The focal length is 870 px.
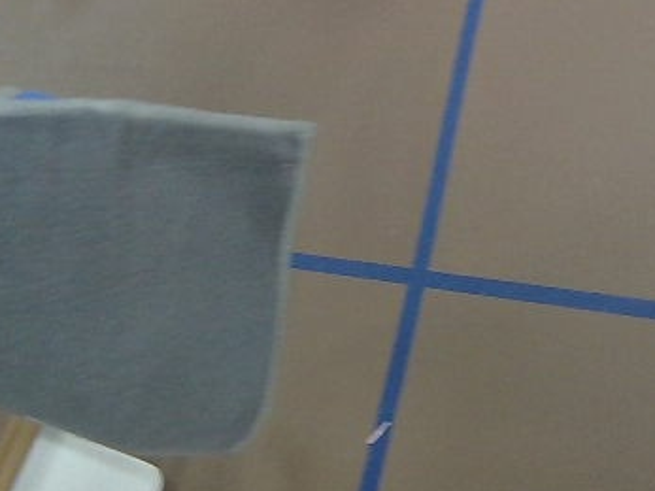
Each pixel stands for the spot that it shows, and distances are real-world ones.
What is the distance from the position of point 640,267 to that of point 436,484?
0.520 ft

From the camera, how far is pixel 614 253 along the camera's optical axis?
475 mm

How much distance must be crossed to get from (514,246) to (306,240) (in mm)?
127

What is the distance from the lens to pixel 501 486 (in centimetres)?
45.1

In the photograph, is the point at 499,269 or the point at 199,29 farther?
the point at 199,29

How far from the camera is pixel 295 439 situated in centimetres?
49.3

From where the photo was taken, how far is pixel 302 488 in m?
0.48

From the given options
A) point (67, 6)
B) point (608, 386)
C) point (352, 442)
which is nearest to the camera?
point (608, 386)

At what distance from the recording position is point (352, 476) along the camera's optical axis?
47.6 cm

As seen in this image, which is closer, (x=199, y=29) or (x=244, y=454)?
(x=244, y=454)

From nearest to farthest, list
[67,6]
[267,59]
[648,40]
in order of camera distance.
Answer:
[648,40] < [267,59] < [67,6]

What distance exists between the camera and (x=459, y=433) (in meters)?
0.47

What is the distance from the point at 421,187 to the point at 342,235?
0.184 ft

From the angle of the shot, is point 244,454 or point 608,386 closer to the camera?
point 608,386

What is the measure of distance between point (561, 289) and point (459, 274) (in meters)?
0.06

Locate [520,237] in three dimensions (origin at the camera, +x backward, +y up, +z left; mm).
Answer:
(-496, 5, -110)

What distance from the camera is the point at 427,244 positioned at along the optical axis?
0.51m

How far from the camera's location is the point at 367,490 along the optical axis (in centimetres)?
47.2

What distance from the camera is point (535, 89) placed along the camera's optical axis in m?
0.53

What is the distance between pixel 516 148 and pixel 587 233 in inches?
2.72

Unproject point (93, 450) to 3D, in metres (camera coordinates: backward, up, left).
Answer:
(-0.529, -0.118, 0.135)

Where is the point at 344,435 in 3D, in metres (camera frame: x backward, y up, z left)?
(-0.486, -0.102, -0.010)

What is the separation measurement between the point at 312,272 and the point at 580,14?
235 mm
